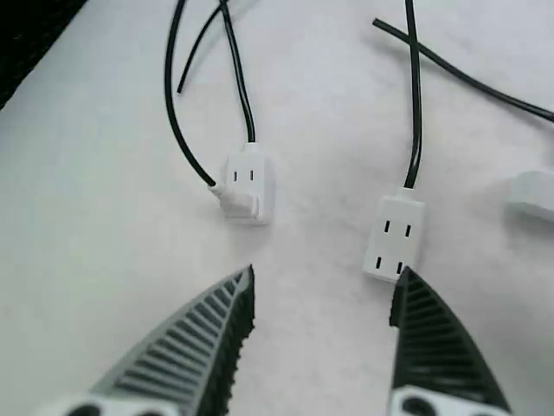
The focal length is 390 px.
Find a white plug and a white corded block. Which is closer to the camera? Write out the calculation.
White plug: pixel (396, 229), depth ~ 23.5 cm
White corded block: pixel (531, 197), depth ~ 20.9 cm
Compare the depths: 20.9 < 23.5
Closer: white corded block
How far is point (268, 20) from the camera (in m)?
0.269
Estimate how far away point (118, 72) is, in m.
0.319
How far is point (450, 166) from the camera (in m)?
0.226
